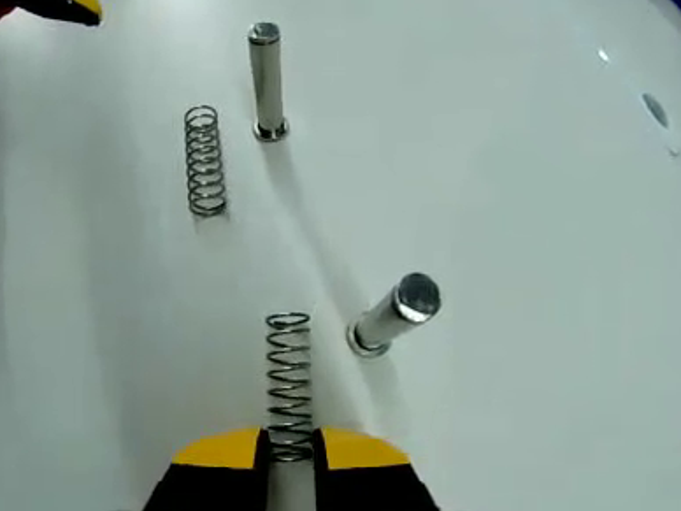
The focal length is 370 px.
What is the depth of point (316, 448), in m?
0.10
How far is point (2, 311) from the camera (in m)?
0.14
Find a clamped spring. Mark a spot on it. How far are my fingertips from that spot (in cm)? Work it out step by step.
Where the fingertips would meet: at (301, 425), depth ≈ 12.5 cm
Clamped spring: at (288, 374), depth ≈ 12.7 cm
Forward = object depth − fingertip depth = 12.7 − 12.5 = 0.2 cm
Right of the fingertips ≈ -0.5 cm
Down from the fingertips ≈ -2.0 cm
Total distance = √(forward² + right² + down²) = √(0.2² + (-0.5)² + (-2.0)²) = 2.1 cm
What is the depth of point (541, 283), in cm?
13.8
